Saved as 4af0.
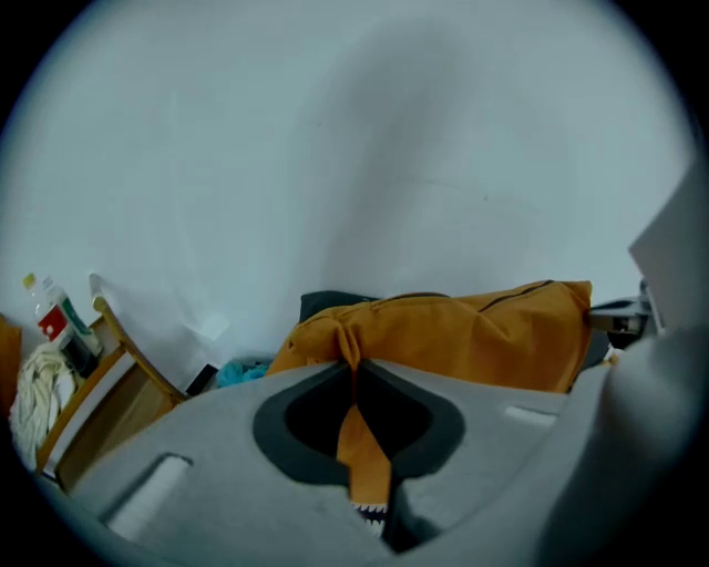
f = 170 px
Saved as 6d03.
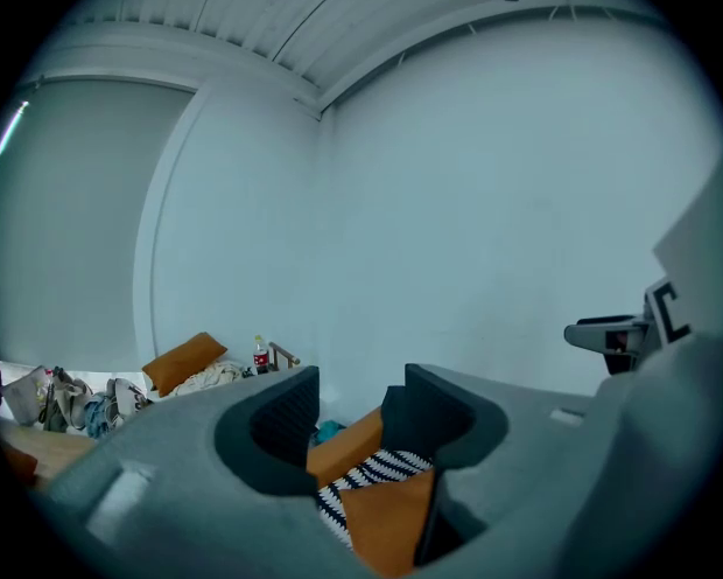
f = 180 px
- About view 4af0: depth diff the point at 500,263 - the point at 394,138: 0.078 m
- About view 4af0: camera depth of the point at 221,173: 0.309 m
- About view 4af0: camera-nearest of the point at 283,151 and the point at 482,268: the point at 283,151
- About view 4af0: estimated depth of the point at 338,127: 0.255 m
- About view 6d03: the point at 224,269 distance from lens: 0.805 m
